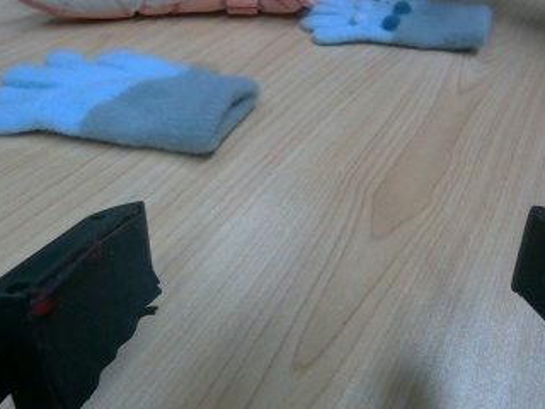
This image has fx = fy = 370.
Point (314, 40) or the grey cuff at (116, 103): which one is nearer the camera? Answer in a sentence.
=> When point (314, 40) and the grey cuff at (116, 103) are compared by distance to the camera, the closer is the grey cuff at (116, 103).
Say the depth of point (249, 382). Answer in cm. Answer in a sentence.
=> In this image, the depth of point (249, 382) is roughly 11.0 centimetres.
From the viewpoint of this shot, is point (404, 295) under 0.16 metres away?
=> Yes.
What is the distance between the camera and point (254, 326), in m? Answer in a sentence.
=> Point (254, 326) appears at a camera distance of 0.122 metres.
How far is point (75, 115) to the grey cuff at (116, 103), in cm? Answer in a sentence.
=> The 3D distance between point (75, 115) and the grey cuff at (116, 103) comes to 1.9 centimetres.
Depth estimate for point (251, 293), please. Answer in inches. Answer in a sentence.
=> From the viewpoint of this photo, point (251, 293) is 5.1 inches away.
